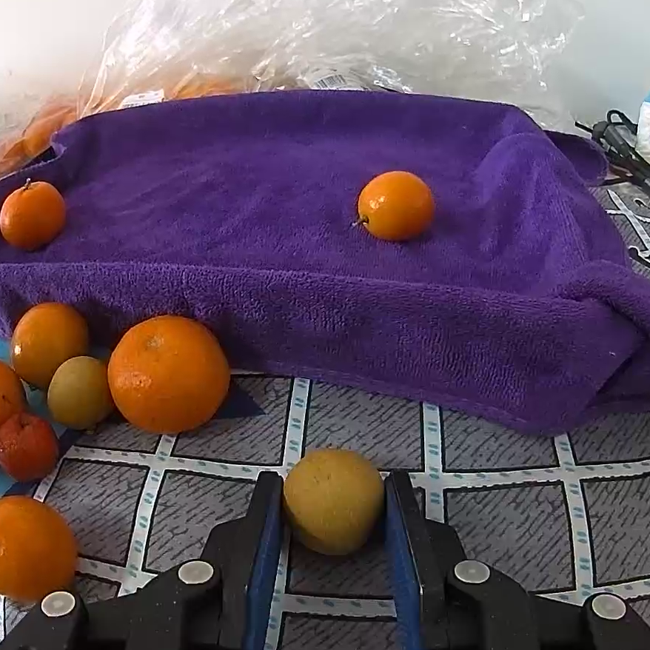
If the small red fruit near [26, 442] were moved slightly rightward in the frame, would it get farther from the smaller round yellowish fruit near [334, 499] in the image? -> No.
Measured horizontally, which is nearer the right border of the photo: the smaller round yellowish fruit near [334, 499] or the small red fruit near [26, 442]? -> The smaller round yellowish fruit.
